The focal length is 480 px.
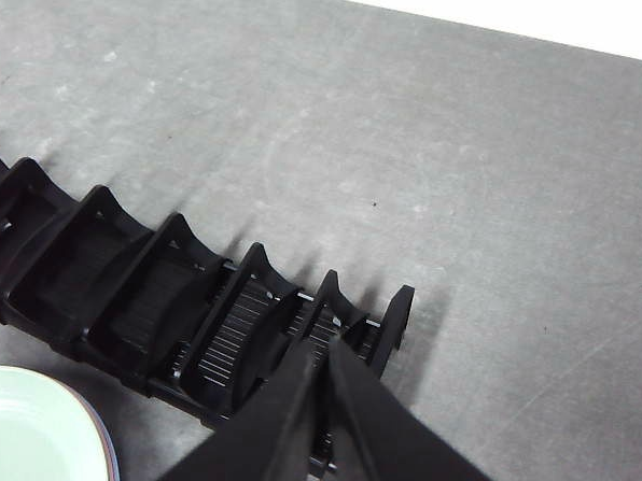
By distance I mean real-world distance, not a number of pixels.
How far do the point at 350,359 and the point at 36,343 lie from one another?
0.362 metres

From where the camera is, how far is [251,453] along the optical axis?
0.073m

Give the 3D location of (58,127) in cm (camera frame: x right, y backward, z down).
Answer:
(-27.6, -51.2, -11.9)

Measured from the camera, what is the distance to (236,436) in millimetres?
78

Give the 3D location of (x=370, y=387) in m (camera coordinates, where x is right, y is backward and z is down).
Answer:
(0.009, -0.093, 0.028)

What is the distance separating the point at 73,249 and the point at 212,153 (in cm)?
16.8

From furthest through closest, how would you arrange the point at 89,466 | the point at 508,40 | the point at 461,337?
the point at 508,40 → the point at 461,337 → the point at 89,466

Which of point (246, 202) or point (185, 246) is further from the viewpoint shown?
point (246, 202)

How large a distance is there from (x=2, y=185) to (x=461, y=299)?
38.1 centimetres

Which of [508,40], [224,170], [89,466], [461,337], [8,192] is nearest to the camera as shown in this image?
[89,466]

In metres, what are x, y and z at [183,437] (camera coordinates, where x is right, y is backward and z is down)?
(-0.095, -0.339, 0.137)

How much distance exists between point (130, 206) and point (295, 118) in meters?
0.186

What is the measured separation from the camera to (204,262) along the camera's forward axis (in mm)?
376

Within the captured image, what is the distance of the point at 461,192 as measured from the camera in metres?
0.443

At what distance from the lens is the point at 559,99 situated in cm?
50.2

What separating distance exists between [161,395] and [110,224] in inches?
5.66

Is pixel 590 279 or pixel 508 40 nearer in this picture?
pixel 590 279

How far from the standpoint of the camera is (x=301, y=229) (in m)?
0.429

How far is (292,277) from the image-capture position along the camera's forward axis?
40.4cm

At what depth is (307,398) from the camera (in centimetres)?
10.1

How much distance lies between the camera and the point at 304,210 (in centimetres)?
44.1

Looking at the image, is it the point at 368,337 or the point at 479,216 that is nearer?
the point at 368,337

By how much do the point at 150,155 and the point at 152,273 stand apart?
0.161 meters
